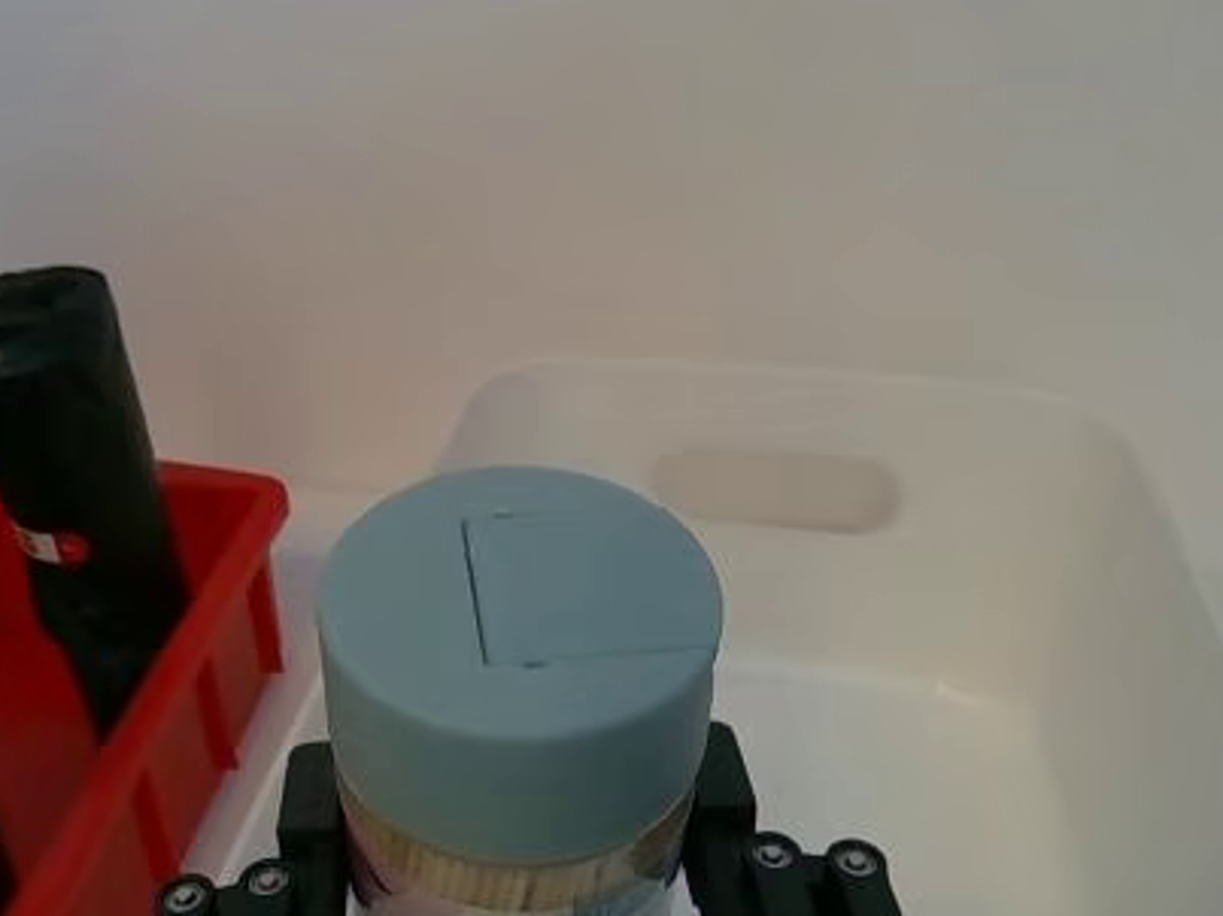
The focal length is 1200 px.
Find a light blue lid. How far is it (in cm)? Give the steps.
Pixel: (520, 617)
Edge pixels: (520, 468), (520, 859)
Size in the image = 859 − 468 = 391 px
Real size ≈ 4.5 cm
Distance = focal length × real size ÷ size in the image = 1200 × 4.5 ÷ 391 = 13.8 cm
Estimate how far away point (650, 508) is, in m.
0.144
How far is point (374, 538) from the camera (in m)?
0.139
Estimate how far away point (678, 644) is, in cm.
12.6
